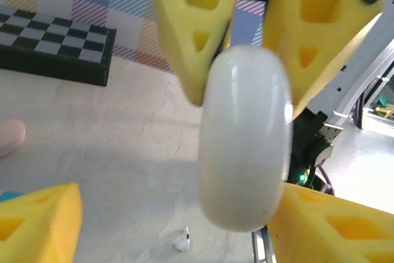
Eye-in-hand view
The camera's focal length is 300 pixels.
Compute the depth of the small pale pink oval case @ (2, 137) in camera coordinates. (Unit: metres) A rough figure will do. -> Approximately 0.39 metres
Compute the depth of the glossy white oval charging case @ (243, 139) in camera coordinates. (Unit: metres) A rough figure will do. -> Approximately 0.06 metres
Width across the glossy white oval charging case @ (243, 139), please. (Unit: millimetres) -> Approximately 20 millimetres
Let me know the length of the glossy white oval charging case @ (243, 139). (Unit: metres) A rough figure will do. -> Approximately 0.04 metres
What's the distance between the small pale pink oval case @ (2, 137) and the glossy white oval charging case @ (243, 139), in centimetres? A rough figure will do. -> Approximately 40 centimetres
